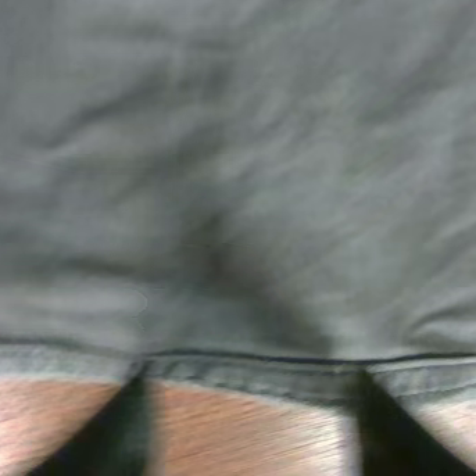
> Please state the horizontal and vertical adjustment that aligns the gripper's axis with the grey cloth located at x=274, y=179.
0.5 cm to the right / 4.0 cm up
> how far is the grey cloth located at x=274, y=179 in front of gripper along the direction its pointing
1.8 cm
